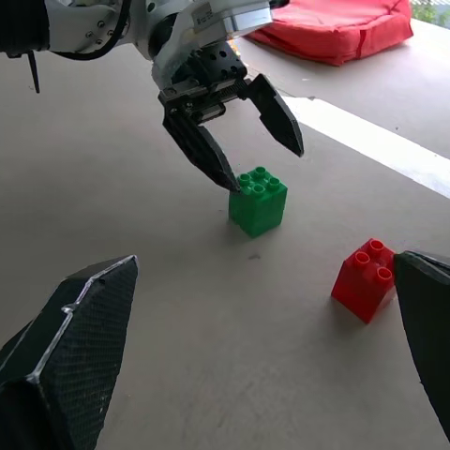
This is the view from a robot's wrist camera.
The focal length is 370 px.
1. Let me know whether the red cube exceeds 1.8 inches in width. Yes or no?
no
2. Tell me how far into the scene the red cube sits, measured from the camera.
8.4 inches
